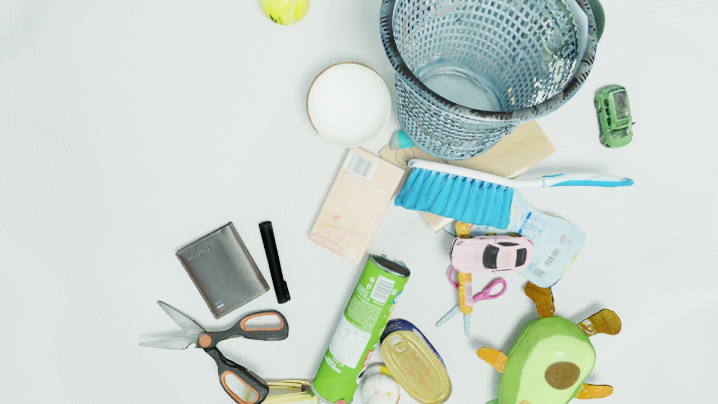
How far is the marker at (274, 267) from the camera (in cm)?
78.5
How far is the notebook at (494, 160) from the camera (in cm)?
74.1
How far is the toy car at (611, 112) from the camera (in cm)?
73.4
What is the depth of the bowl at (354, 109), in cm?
70.9
